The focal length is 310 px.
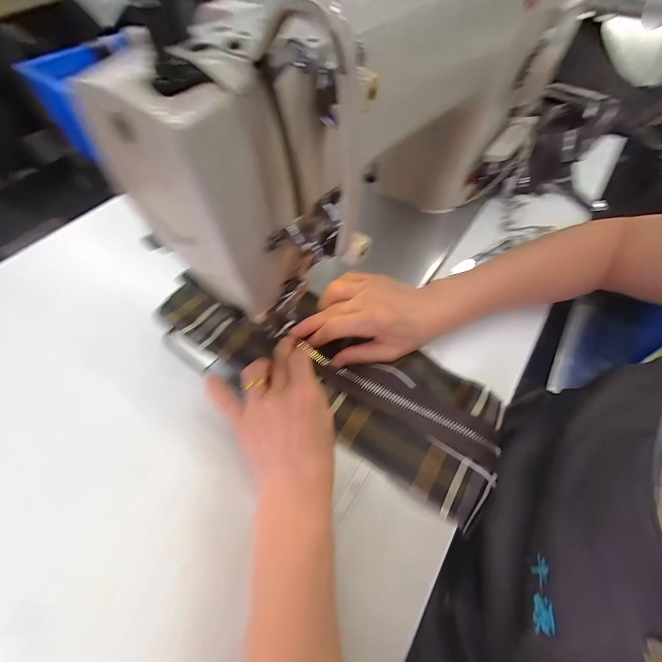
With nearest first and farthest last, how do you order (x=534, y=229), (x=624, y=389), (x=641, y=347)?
1. (x=624, y=389)
2. (x=534, y=229)
3. (x=641, y=347)

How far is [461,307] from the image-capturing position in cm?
29.8

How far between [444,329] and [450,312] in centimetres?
1.7

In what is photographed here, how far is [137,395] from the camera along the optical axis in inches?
11.02

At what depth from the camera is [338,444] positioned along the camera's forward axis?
0.257 m

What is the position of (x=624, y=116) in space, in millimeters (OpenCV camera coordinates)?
(486, -354, 517)

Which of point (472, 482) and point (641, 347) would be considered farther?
point (641, 347)

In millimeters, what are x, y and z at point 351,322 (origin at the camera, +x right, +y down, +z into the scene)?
(17, -7, 263)

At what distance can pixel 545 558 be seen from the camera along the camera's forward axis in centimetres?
18.9

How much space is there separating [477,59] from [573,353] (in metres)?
0.528

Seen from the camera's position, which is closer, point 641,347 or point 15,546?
point 15,546

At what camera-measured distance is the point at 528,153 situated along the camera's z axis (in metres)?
0.404

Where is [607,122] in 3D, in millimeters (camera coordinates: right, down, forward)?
(466, -351, 527)

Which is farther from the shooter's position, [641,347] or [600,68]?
[600,68]

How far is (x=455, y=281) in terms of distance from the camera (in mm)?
303

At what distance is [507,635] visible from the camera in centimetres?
20.5

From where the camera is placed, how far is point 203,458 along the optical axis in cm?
24.9

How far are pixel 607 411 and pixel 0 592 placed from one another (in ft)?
1.389

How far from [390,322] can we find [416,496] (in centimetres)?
13.4

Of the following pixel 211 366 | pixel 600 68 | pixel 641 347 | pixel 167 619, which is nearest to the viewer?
pixel 167 619

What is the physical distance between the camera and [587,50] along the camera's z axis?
695 mm

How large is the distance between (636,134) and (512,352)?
55.5 cm

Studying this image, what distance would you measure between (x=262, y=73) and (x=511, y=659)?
34.2 cm
